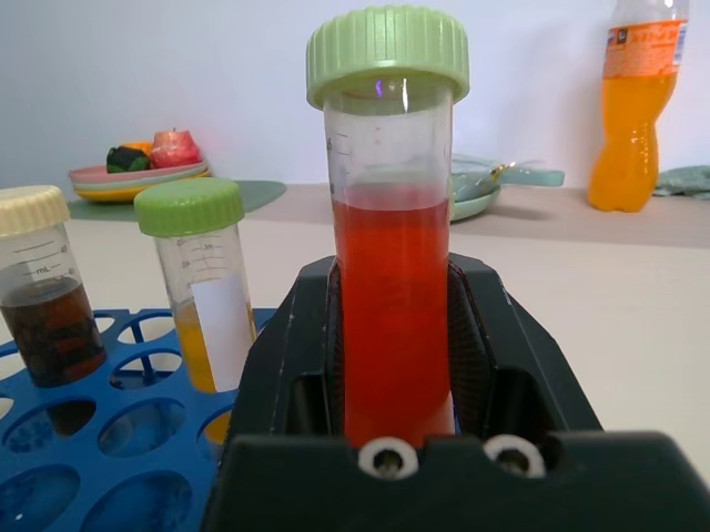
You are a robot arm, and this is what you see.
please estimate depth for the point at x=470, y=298 Around 8.0 centimeters.
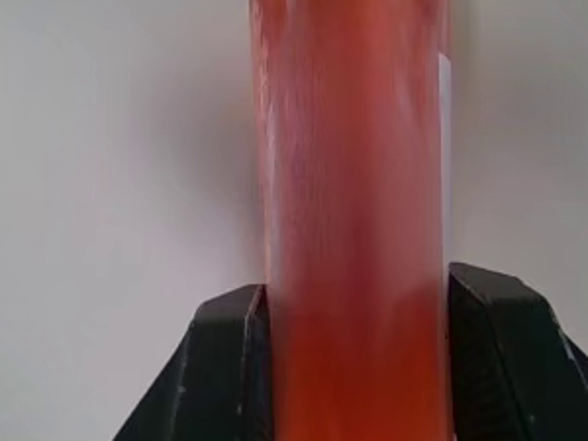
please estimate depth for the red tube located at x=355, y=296 Around 9.2 centimeters.
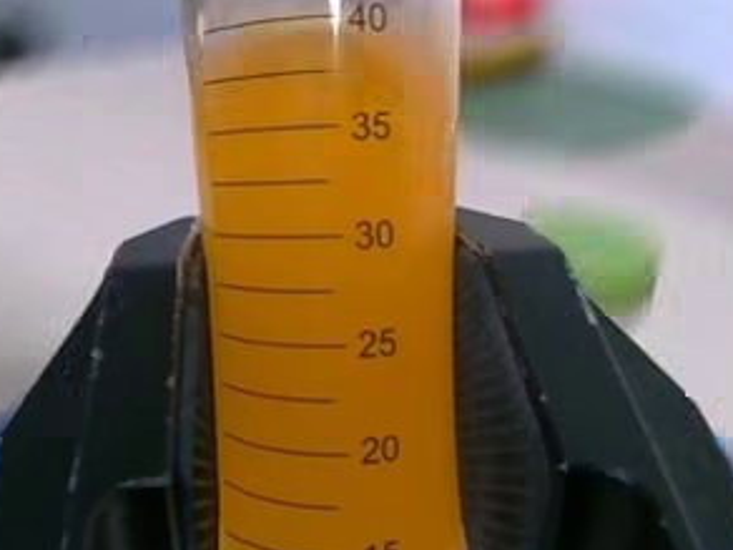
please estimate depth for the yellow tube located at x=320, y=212 Around 8.7 centimeters.
